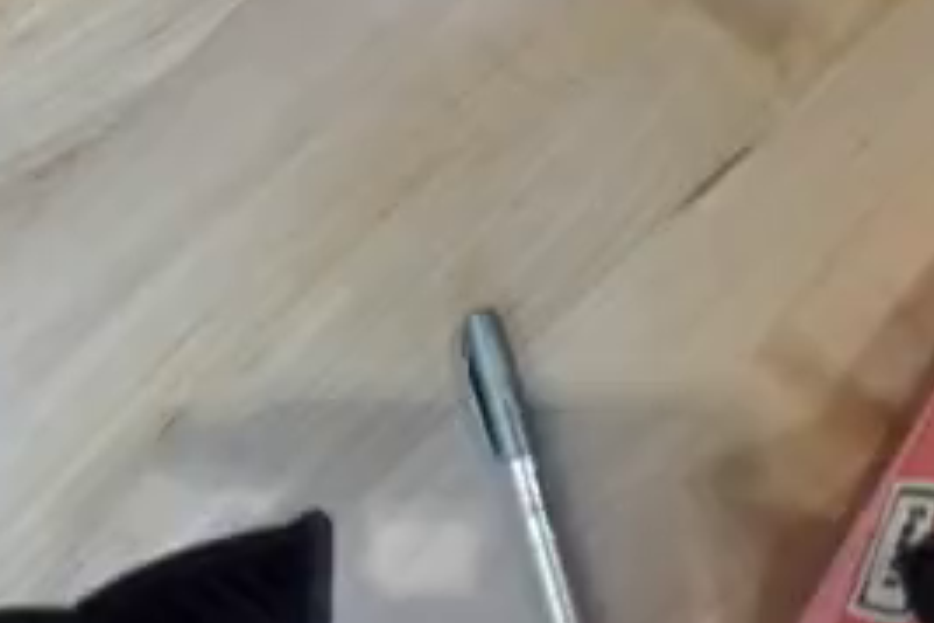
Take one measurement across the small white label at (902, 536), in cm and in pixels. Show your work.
Actual span ~ 3.8 cm
Edge pixels: (878, 622), (919, 481)
Span in the image = sqrt((919 - 878)**2 + (622 - 481)**2) = 147 px
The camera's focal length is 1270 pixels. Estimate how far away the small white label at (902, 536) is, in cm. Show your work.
Distance from the camera = focal length * actual span / span in the image = 1270 * 3.8 / 147 = 32.8 cm
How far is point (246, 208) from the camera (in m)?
0.386
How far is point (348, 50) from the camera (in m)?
0.388
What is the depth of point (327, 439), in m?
0.378
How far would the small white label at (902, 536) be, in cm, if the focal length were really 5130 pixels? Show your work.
Distance from the camera = focal length * actual span / span in the image = 5130 * 3.8 / 147 = 132.6 cm
